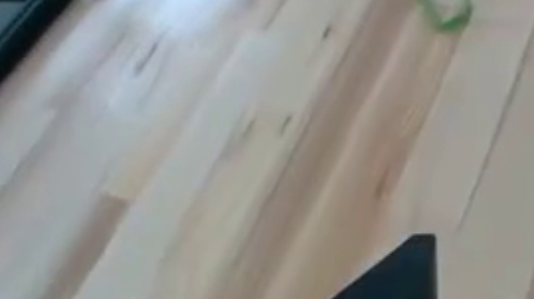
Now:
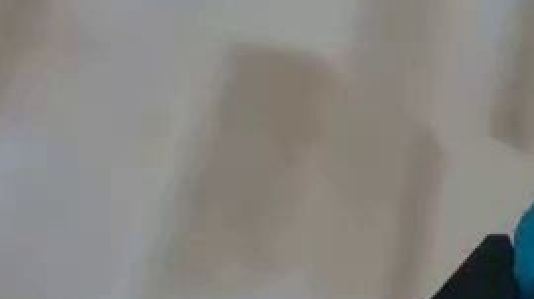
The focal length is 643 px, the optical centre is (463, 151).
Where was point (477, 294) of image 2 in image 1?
on the gripper
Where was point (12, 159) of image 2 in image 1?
out of view
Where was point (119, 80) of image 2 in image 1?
[445, 251]
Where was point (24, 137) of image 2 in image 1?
out of view
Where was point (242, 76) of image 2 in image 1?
out of view
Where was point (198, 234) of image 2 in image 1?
out of view
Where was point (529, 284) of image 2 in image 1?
on the gripper
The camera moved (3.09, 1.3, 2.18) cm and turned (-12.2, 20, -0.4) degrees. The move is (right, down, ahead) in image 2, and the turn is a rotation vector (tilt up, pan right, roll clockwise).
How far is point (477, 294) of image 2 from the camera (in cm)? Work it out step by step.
Match in image 1: it moves with the camera, so can't triangulate
Estimated depth ≈ 8.1 cm
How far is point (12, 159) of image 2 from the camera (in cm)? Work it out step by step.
Match in image 1: out of view, so can't triangulate
Estimated depth ≈ 26.1 cm
